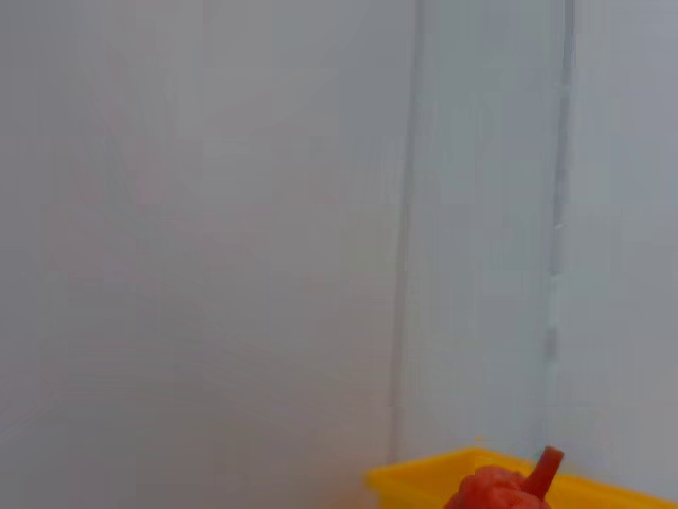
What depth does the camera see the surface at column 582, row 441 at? Estimated at 32.9 inches.
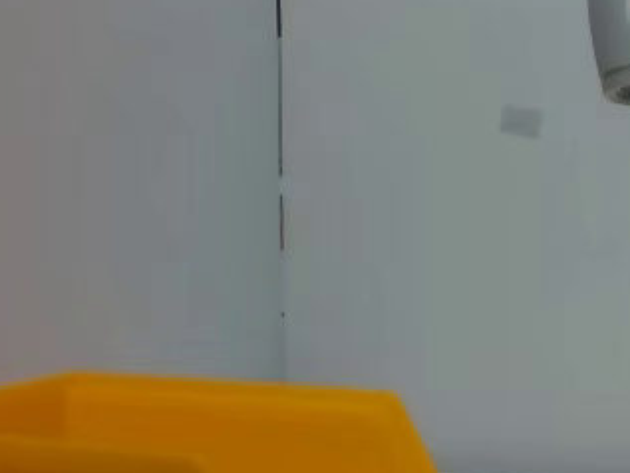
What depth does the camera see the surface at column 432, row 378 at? Estimated at 35.7 inches.
